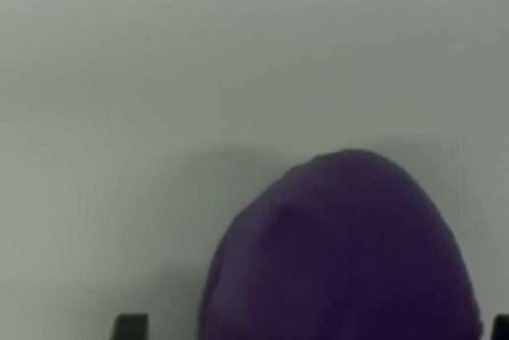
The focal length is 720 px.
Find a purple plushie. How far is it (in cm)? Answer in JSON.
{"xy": [342, 325], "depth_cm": 14.2}
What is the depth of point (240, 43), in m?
0.211
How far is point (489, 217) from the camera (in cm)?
20.7
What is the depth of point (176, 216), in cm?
20.8
